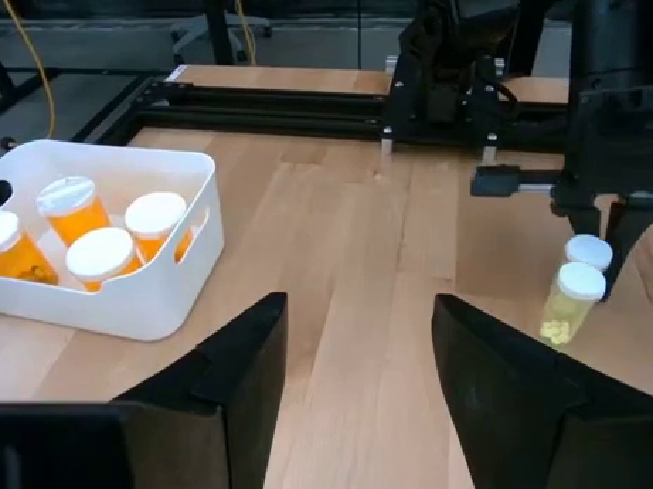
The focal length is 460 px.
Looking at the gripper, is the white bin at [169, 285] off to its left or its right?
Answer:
left
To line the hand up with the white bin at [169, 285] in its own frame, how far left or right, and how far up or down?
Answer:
11.5 cm left and 8.4 cm down
